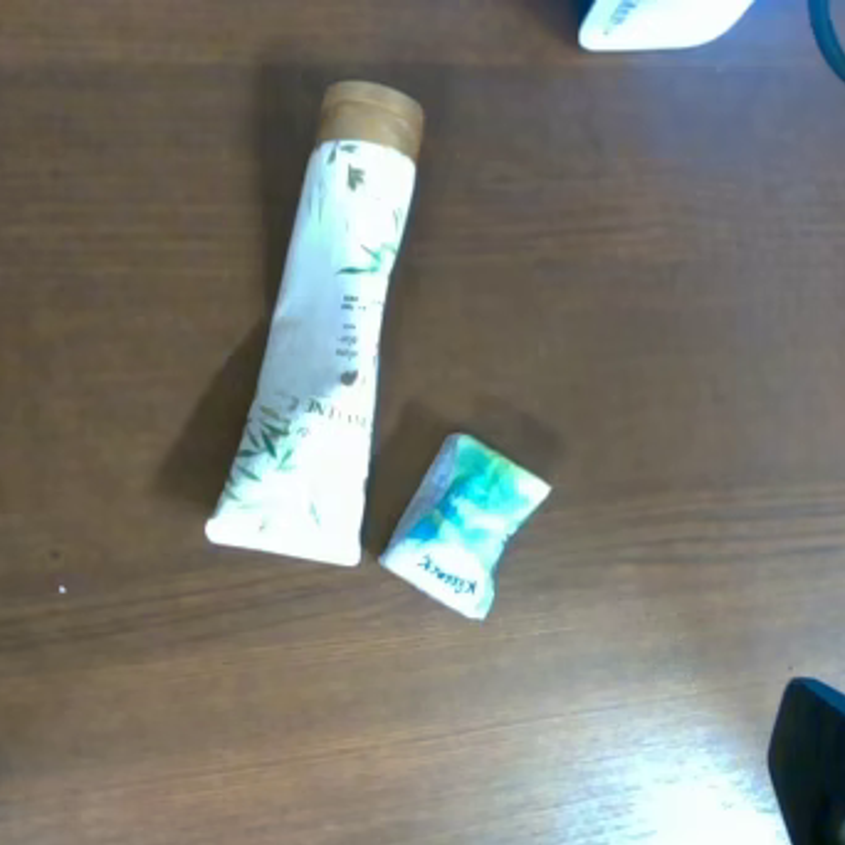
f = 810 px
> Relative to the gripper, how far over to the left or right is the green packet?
42mm right
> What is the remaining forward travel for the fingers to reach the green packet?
245mm
